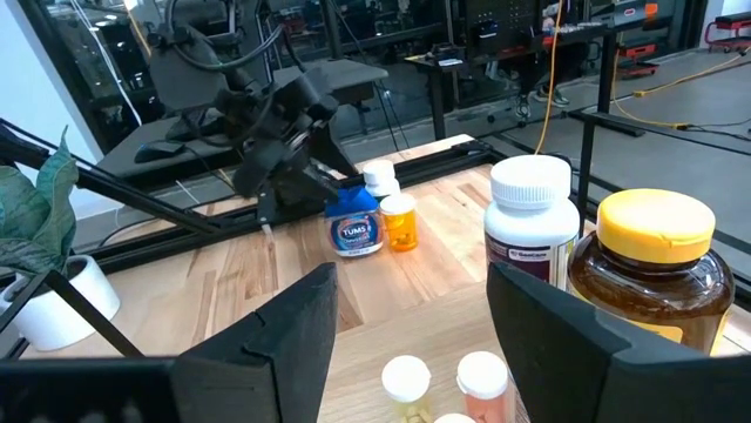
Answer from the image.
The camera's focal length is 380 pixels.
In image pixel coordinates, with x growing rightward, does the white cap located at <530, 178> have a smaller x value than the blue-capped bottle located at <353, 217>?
No.

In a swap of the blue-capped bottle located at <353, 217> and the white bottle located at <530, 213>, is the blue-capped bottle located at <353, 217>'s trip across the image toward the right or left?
Right.

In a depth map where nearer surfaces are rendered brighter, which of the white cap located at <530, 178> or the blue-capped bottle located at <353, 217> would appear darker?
The blue-capped bottle.

